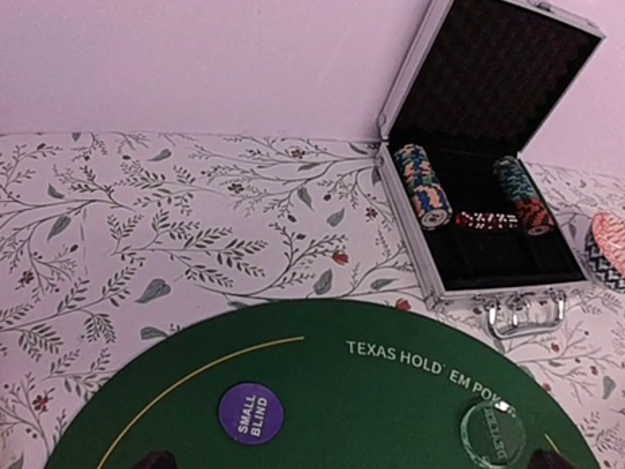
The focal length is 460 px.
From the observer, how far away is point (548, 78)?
45.7cm

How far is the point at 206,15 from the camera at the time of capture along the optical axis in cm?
39.3

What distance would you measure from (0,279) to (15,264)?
20mm

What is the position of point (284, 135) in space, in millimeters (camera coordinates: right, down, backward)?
(-33, -115, -528)

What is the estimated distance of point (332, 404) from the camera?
13.20 inches

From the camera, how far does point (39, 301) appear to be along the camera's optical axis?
0.335 m

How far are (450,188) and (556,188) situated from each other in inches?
8.80

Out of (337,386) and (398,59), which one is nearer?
(337,386)

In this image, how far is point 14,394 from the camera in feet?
0.926

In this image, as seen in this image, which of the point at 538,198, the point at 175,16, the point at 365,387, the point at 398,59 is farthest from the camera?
the point at 538,198

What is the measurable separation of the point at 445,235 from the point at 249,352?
9.50 inches

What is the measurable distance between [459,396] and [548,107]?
0.362 m

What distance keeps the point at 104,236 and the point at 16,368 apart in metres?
0.143

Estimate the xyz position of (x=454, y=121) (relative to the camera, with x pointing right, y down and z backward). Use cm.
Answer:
(16.2, -13.0, -49.9)

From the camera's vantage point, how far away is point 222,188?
0.458m

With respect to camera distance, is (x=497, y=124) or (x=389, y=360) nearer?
(x=389, y=360)

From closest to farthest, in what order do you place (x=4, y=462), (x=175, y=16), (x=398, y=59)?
1. (x=4, y=462)
2. (x=175, y=16)
3. (x=398, y=59)

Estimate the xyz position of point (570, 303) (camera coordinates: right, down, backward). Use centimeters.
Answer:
(29.3, 7.8, -46.2)

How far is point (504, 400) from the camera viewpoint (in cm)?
36.4

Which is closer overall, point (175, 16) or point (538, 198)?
point (175, 16)

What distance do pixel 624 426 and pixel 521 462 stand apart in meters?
0.150

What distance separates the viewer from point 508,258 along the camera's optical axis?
18.77 inches

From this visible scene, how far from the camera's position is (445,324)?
0.405 meters
